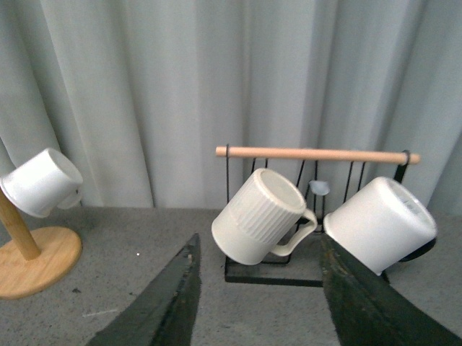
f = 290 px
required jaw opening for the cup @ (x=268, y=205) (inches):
4.6
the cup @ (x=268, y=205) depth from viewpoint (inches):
12.1
